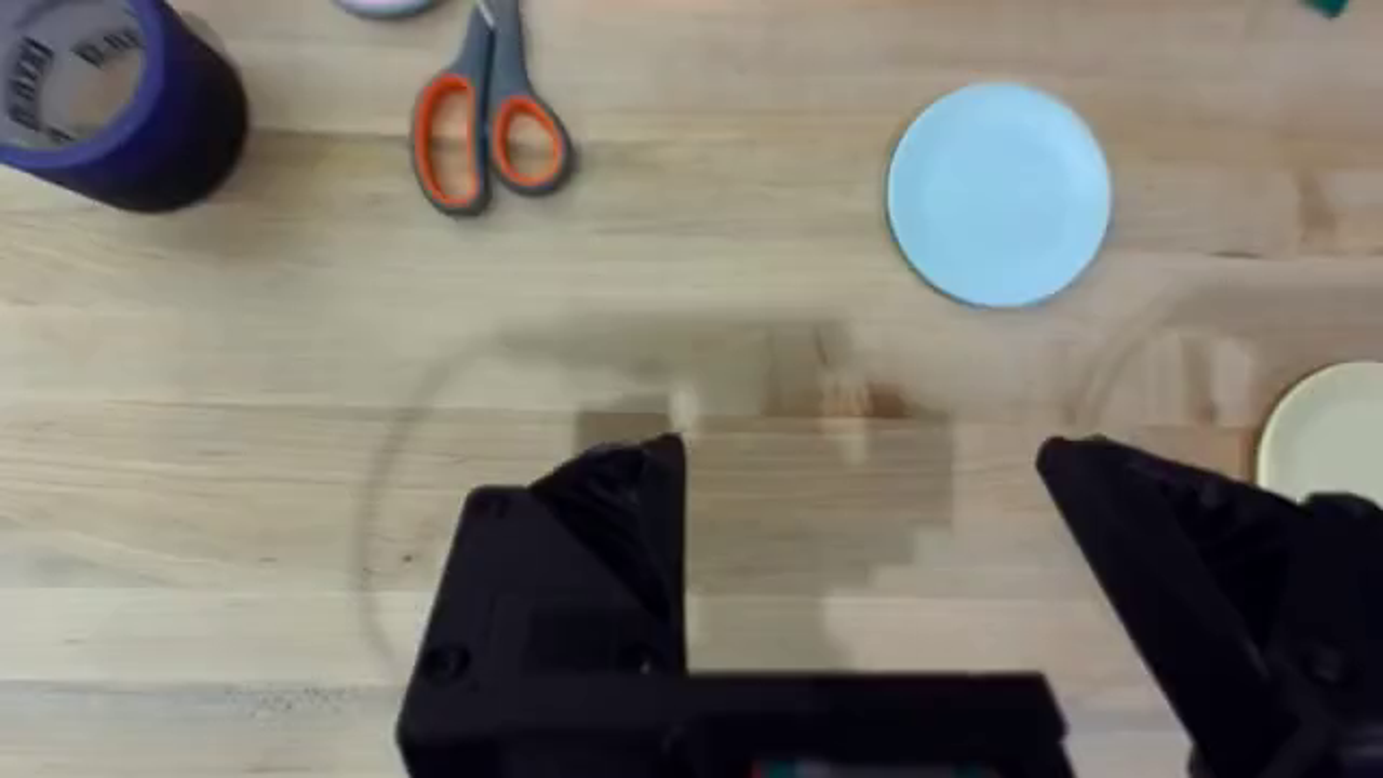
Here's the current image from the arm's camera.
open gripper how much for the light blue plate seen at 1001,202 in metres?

Around 0.114m, I'd say.

